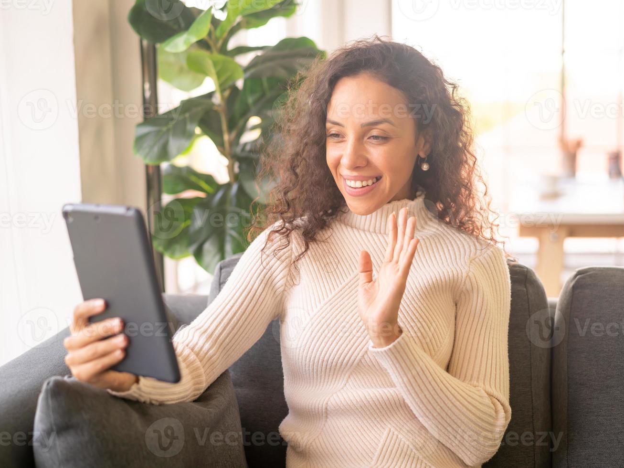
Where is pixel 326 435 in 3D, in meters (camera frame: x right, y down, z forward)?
(0.03, 0.43, 1.41)

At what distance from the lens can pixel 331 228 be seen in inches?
61.5

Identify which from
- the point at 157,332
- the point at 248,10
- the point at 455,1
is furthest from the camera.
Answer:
the point at 455,1

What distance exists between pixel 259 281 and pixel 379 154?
1.24 ft

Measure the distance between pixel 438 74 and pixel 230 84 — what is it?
1.04 m

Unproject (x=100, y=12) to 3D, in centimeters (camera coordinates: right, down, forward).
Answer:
(-74, -77, 231)

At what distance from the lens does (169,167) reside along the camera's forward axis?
2.46m

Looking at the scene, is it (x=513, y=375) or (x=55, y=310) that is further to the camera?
(x=55, y=310)

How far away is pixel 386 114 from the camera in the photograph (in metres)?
1.40

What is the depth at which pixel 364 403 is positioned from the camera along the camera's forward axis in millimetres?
1377

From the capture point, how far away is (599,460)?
154 centimetres

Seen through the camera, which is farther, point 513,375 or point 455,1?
point 455,1

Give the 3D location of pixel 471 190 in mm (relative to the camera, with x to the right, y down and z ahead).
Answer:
(392, -107, 1610)

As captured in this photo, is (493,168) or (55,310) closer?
(55,310)

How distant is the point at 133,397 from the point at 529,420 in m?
0.96

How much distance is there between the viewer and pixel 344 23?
4469mm

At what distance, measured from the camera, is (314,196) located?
157 cm

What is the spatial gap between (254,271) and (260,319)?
0.35 feet

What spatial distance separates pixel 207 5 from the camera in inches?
115

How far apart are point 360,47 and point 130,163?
4.42ft

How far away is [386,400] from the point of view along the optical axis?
4.48 feet

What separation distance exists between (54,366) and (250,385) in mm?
531

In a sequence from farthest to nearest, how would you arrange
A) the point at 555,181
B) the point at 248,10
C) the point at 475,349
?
1. the point at 555,181
2. the point at 248,10
3. the point at 475,349
